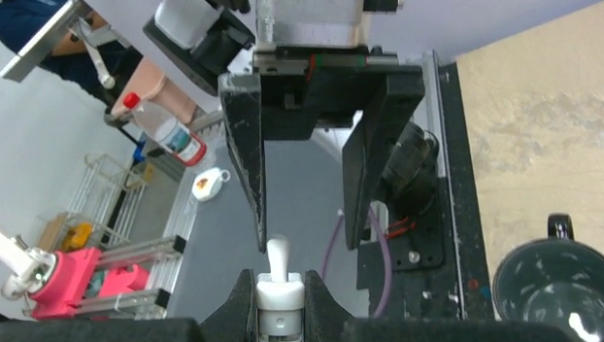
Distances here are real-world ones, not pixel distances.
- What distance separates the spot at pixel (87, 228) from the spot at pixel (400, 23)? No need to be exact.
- The 3D distance between the spot at pixel (87, 228) and the spot at pixel (400, 23) comes to 2303mm.
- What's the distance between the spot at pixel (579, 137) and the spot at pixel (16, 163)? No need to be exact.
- The Euclidean distance from the spot at pixel (579, 137) to the spot at pixel (16, 163) measures 2616mm.
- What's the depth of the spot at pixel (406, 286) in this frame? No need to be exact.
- Along the camera's viewing axis, the spot at pixel (406, 286) is 519mm out.
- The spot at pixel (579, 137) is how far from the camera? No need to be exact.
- The camera is separated from the spot at pixel (579, 137) by 507mm.
